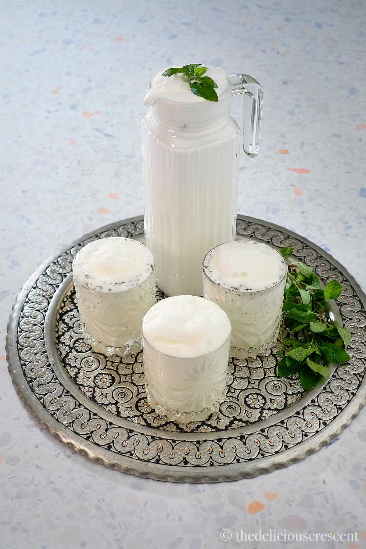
(1) Next: overall length of the frothy foam layer @ <186, 326>. In inches, please. Digits only.
Solution: 3.0
(2) How broad is the mint sprig @ <309, 326>? In inches, please. Digits only.
Solution: 2.6
(3) how far the frothy foam layer @ <186, 326> from the mint sprig @ <309, 326>
In inches, please. Digits only.
Solution: 6.3
(4) What distance separates the pitcher handle from the camera? In inches, please. Digits only.
Solution: 35.7
